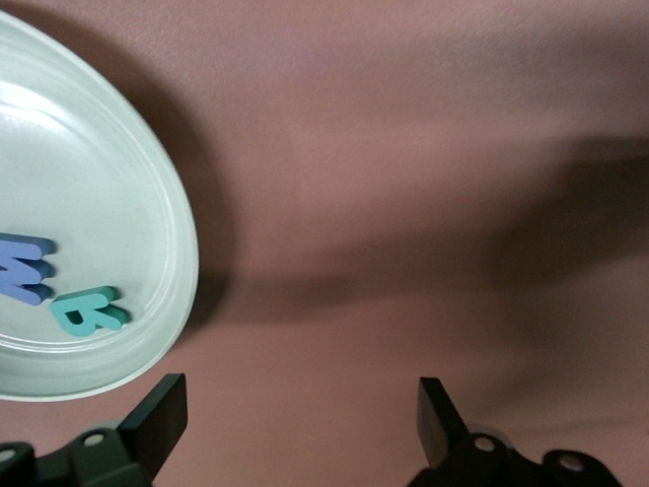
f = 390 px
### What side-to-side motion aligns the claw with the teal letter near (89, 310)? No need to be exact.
left 12 centimetres

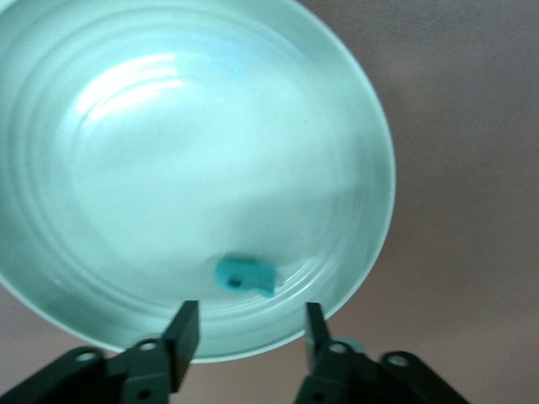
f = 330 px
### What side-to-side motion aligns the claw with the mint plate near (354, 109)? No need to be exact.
right 5 centimetres

